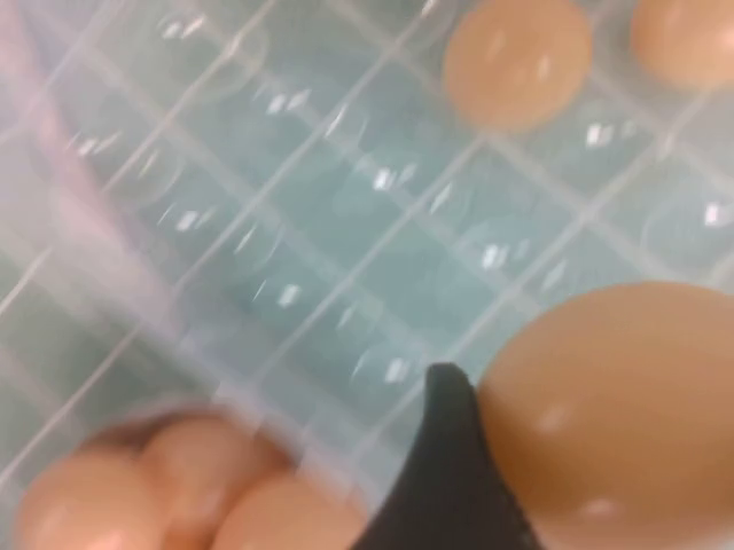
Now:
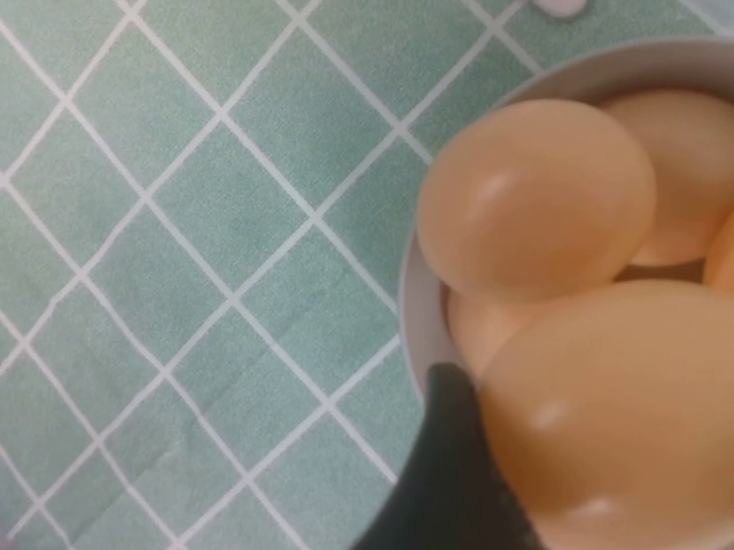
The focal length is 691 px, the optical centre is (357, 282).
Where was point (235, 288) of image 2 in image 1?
out of view
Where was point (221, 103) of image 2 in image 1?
out of view
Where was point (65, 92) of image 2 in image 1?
out of view
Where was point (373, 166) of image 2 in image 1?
[36, 448]
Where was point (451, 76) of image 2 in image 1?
[92, 380]
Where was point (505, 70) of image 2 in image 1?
[130, 377]
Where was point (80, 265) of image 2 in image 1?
out of view
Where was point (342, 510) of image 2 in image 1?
out of view
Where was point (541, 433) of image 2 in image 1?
moved
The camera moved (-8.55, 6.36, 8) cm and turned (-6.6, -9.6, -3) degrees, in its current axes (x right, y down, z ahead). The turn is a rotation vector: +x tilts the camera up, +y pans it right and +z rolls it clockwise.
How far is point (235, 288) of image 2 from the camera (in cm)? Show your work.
In image 1: out of view, so can't triangulate
Depth ≈ 23.7 cm
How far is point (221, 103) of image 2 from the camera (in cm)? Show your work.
In image 1: out of view, so can't triangulate
Depth ≈ 23.2 cm
